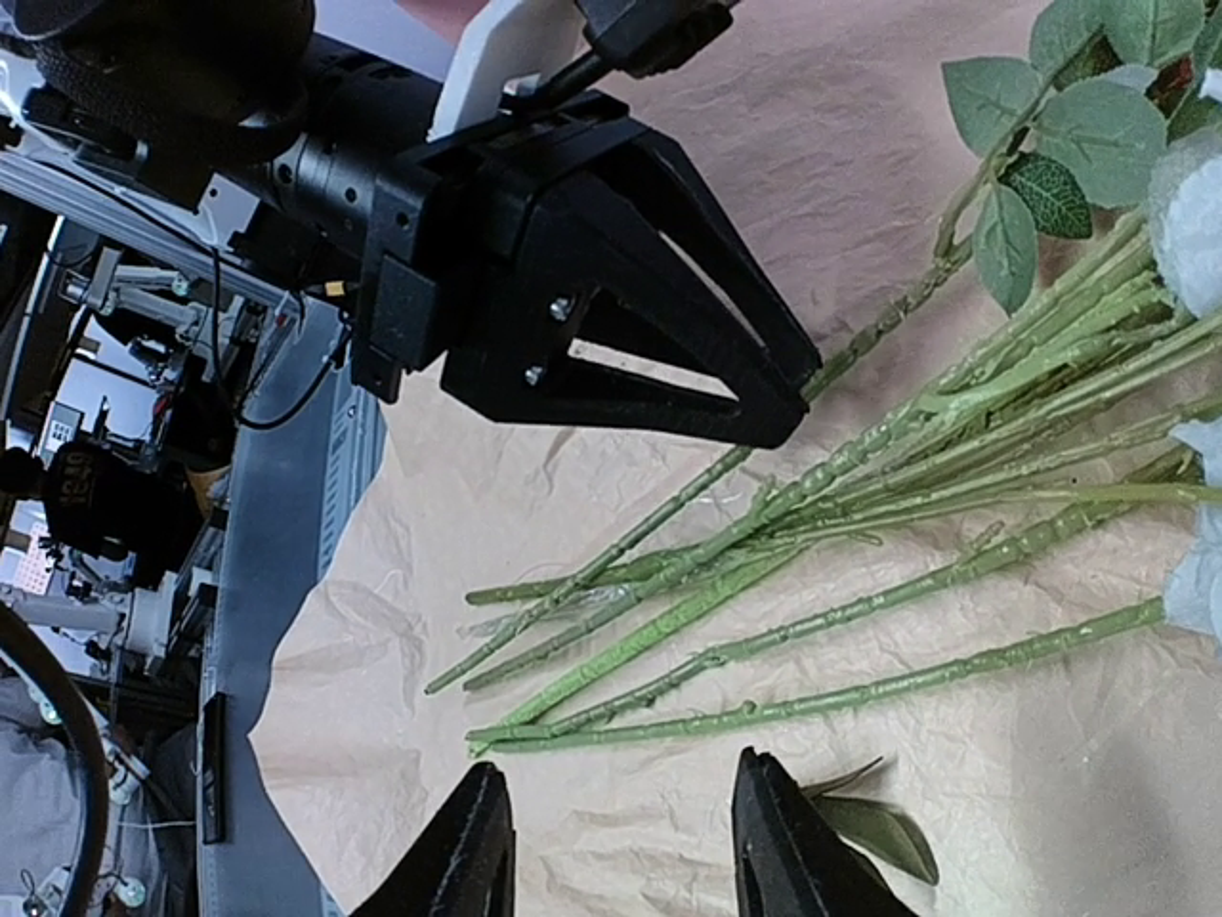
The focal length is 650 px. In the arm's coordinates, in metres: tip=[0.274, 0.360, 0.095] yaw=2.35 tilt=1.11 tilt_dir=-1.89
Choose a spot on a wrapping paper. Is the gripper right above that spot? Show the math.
Wrapping paper: at (1062, 782)
Going straight down, the gripper lands at: (837, 766)
Gap right in the picture ≈ 0.055 m
Gap up in the picture ≈ -0.012 m
Picture right, in the arm's axes = (cos(yaw), sin(yaw)) = (cos(2.35), sin(2.35)) = (-0.703, 0.711)
Picture up, in the arm's axes = (-sin(yaw), cos(yaw)) = (-0.711, -0.703)
Move = gap right * picture right + gap up * picture up = 0.055 * (-0.703, 0.711) + (-0.012) * (-0.711, -0.703) = (-0.030, 0.048) m
Target = tip + move = (0.274, 0.360) + (-0.030, 0.048) = (0.244, 0.408) m
Distance to move = sqrt((-0.030)^2 + 0.048^2) = 0.057 m
Lined up (within 0.02 m)? 0.057 >= 0.02, so no
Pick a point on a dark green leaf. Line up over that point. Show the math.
Dark green leaf: at (1045, 186)
Going straight down, the gripper lands at: (837, 766)
Gap right in the picture ≈ 0.095 m
Gap up in the picture ≈ 0.119 m
Picture right, in the arm's axes = (cos(yaw), sin(yaw)) = (cos(2.35), sin(2.35)) = (-0.703, 0.711)
Picture up, in the arm's axes = (-sin(yaw), cos(yaw)) = (-0.711, -0.703)
Move = gap right * picture right + gap up * picture up = 0.095 * (-0.703, 0.711) + 0.119 * (-0.711, -0.703) = (-0.151, -0.016) m
Target = tip + move = (0.274, 0.360) + (-0.151, -0.016) = (0.123, 0.344) m
Distance to move = sqrt((-0.151)^2 + (-0.016)^2) = 0.152 m
Lined up before the move (within 0.02 m)? 0.152 >= 0.02, so no
